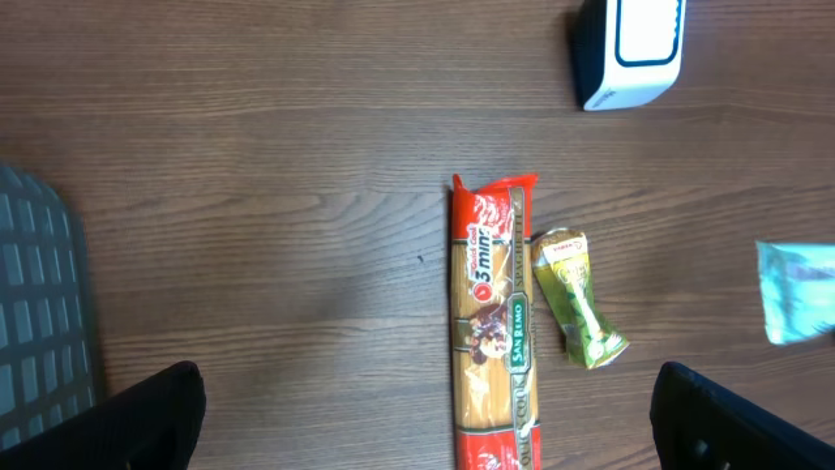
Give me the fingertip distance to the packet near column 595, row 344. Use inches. about 14 inches
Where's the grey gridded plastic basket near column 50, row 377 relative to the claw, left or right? left
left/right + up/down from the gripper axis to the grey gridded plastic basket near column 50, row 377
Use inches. 10 inches left, 5 inches down
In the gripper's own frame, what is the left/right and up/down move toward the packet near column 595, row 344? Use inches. 7 inches right, 8 inches down
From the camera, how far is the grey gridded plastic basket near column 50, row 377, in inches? about 11 inches
